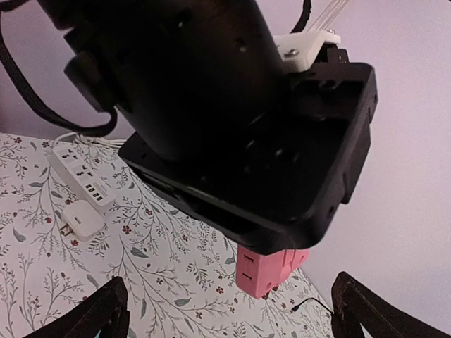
Input: Measuring sideways from the white power strip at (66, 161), which edge of the frame, left or right, could a ruler reach in the shortest distance?
Output: Left.
Input: Someone behind the camera is looking at the small pink adapter at (261, 272). Which way should they turn their head to see the white power strip, left or right?
Output: Left.
Input: Would the white power strip need a longer hook than the small pink adapter at (261, 272) to pull it in to the camera?
Output: Yes.
Input: If a right-to-left scan line sweeps across the photo, does it pass the gripper before or after the small white adapter at (85, 222)?
Output: Before.
Input: Suppose a depth sensor's output is colored so far things are bright and near things are dark. Which of the small pink adapter at (261, 272) or the small white adapter at (85, 222) shows up darker?
Output: The small pink adapter.
Input: To pan the camera from the small white adapter at (85, 222) toward the small pink adapter at (261, 272), which way should it turn, right or left?
Output: Right.
